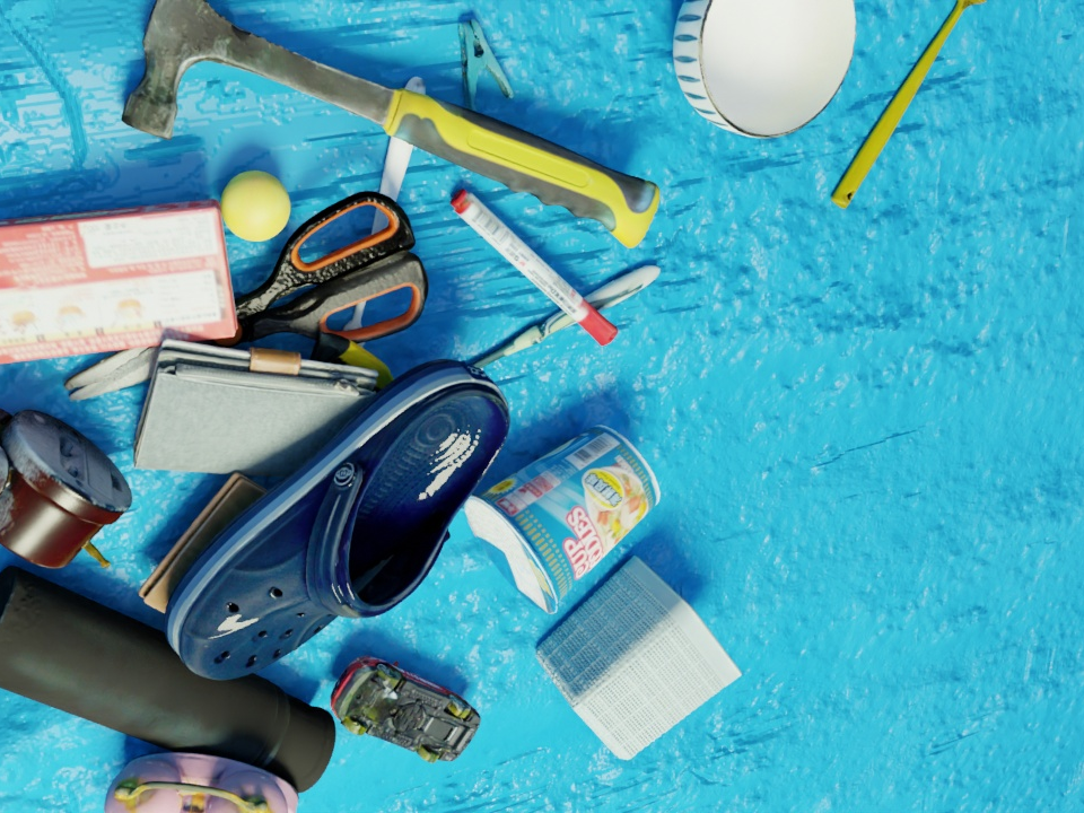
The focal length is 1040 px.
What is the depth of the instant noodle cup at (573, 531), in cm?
71.5
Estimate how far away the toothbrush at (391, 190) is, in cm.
64.2
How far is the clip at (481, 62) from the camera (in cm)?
63.3
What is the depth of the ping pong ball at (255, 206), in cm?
59.9
